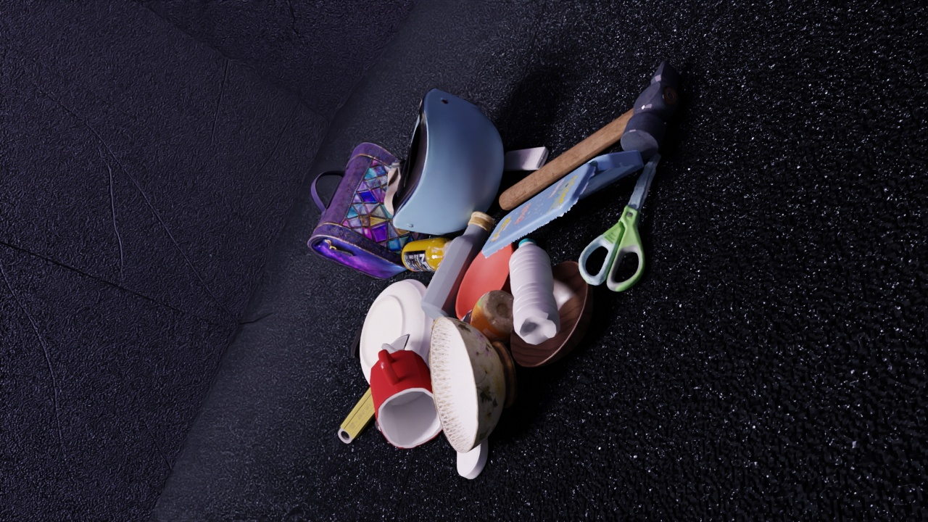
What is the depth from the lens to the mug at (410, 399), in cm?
83.8
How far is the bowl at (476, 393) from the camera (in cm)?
70.5
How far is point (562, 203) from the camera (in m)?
0.719
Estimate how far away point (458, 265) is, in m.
0.914
